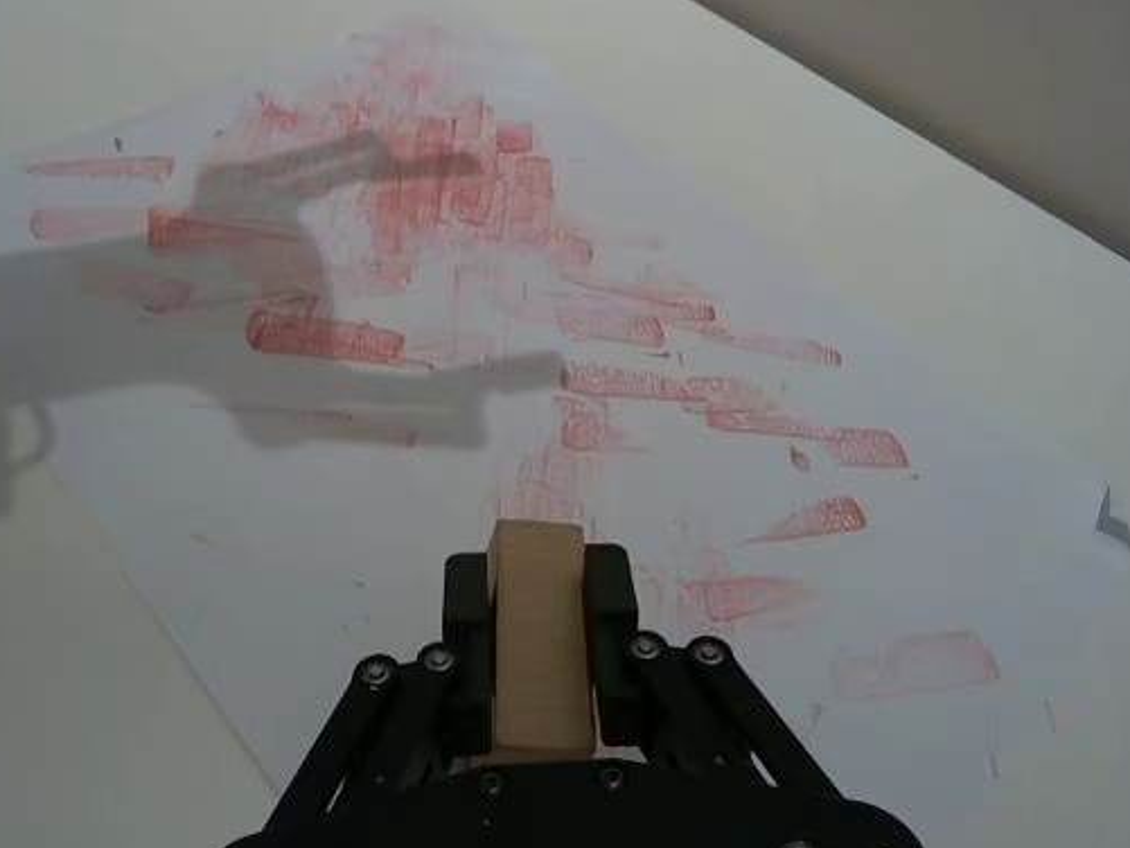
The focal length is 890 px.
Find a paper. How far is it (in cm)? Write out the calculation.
Location: (341, 310)
Edges: (264, 763), (689, 193)
Span in the image = √((689 - 264)² + (763 - 193)²) = 711 px
Actual span ≈ 21.1 cm
Distance = focal length × actual span / span in the image = 890 × 21.1 / 711 = 26.4 cm
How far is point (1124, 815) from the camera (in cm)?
20.5
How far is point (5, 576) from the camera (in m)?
0.227
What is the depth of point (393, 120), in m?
0.313
